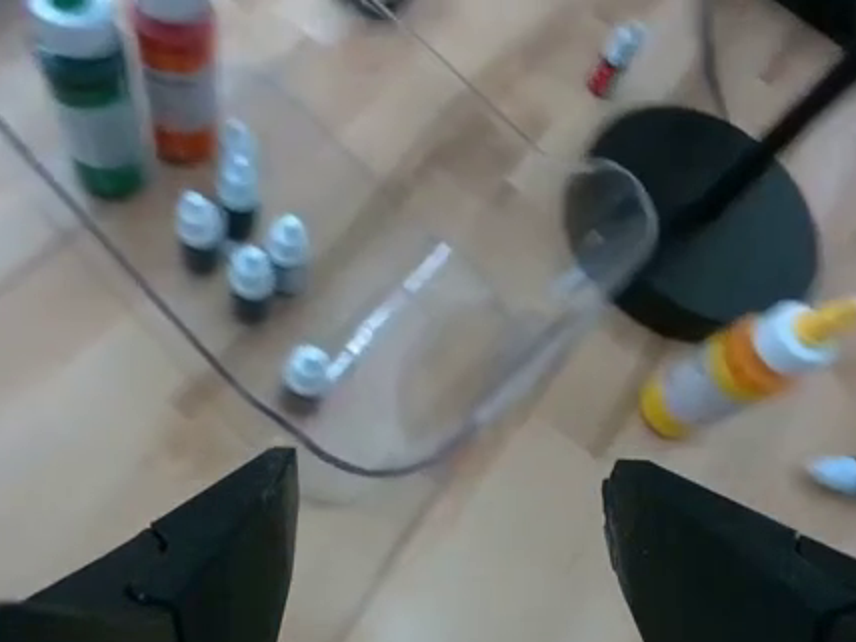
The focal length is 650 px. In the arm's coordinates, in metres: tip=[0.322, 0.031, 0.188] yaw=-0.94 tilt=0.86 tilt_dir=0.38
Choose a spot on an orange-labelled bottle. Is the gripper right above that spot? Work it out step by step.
Orange-labelled bottle: pixel (183, 117)
Spot straight below the gripper: (304, 606)
Offset right in the image ≈ -0.077 m
Offset up in the image ≈ 0.208 m
Image right, in the arm's axes = (cos(yaw), sin(yaw)) = (cos(-0.94), sin(-0.94)) = (0.590, -0.808)
Image up, in the arm's axes = (-sin(yaw), cos(yaw)) = (0.808, 0.590)
Move = offset right × image right + offset up × image up = -0.077 × (0.590, -0.808) + 0.208 × (0.808, 0.590) = (0.123, 0.185) m
Target = tip + move = (0.322, 0.031) + (0.123, 0.185) = (0.445, 0.216) m
Distance to move = √(0.123² + 0.185²) = 0.222 m
Lined up (within 0.02 m)? 0.222 ≥ 0.02, so no
